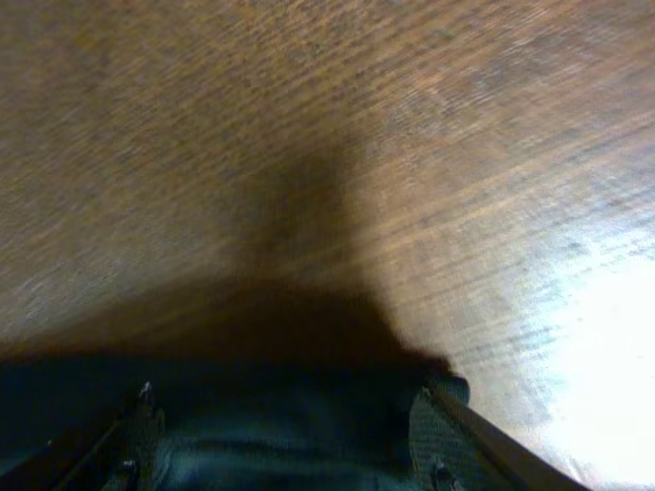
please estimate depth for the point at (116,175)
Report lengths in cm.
Around 10.3 centimetres.
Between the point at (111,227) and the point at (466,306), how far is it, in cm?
Around 8.7 centimetres.
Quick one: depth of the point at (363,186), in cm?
Around 9.8 centimetres.
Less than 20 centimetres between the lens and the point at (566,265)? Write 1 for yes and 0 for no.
1
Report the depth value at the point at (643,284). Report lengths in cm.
Around 9.7 centimetres.
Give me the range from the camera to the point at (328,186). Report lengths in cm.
Around 9.9 centimetres.
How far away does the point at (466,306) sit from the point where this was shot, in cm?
Around 10.2 centimetres.
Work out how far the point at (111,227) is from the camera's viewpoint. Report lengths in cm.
Around 10.7 centimetres.
